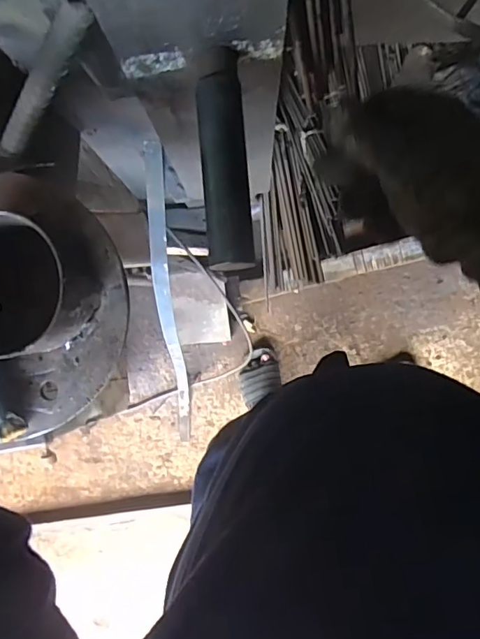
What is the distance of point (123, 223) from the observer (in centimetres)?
94.8

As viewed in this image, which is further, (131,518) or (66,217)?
(131,518)

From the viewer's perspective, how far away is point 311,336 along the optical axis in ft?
4.212

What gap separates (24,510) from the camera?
130.7cm

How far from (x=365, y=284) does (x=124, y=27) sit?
1.025 m

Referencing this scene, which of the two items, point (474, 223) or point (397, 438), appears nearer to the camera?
point (474, 223)

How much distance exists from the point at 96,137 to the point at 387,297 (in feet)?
2.766

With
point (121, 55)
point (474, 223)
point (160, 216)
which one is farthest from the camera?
point (160, 216)

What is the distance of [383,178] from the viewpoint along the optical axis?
29.8 cm

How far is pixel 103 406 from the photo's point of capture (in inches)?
41.29

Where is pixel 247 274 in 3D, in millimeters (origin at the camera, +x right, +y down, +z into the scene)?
(19, -109, 1234)

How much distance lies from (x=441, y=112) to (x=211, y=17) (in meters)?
0.160

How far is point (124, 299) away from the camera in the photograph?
0.452 meters

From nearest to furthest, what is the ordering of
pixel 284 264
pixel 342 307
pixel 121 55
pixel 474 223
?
pixel 474 223, pixel 121 55, pixel 284 264, pixel 342 307

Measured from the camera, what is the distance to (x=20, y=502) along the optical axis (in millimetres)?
1305

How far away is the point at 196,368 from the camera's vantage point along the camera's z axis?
1.294m

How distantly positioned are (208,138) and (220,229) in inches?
2.58

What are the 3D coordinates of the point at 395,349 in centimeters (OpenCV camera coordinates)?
(39.4, 7.7, 127.5)

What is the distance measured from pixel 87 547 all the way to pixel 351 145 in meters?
1.332

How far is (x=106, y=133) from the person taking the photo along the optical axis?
0.682 m

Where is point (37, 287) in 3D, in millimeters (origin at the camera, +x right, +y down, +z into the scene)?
(-181, -29, 444)

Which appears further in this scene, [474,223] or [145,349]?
[145,349]
